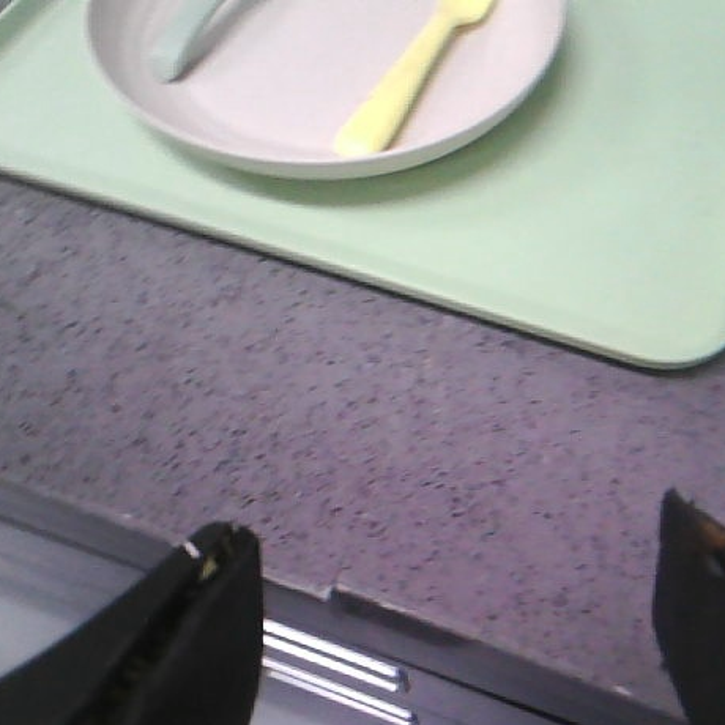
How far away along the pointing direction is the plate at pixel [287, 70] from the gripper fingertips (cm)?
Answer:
Still 30.6 cm.
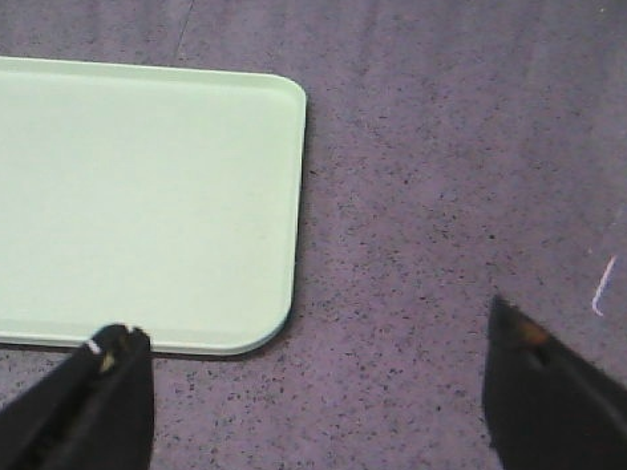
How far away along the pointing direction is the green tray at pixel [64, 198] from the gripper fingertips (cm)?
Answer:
Still 28.7 cm.
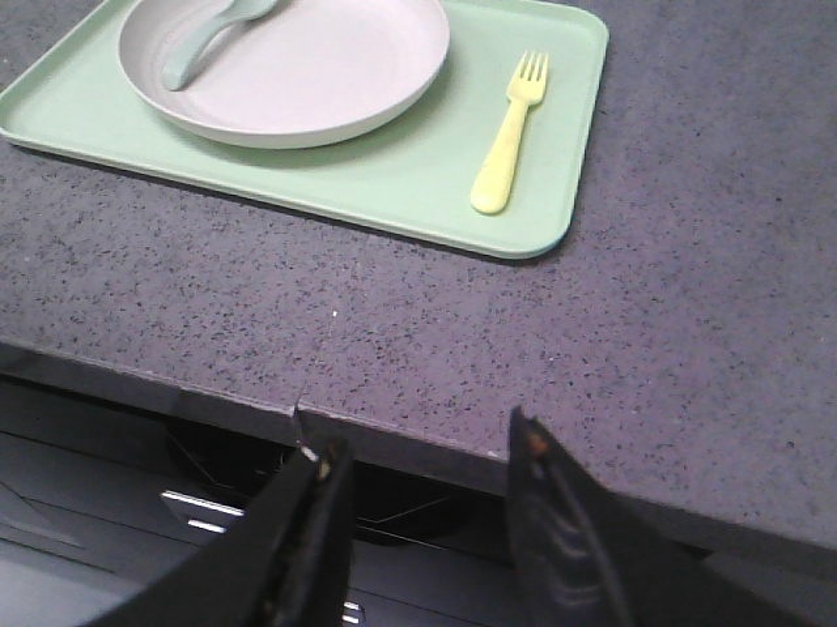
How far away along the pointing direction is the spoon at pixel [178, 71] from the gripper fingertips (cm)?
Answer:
Still 36.3 cm.
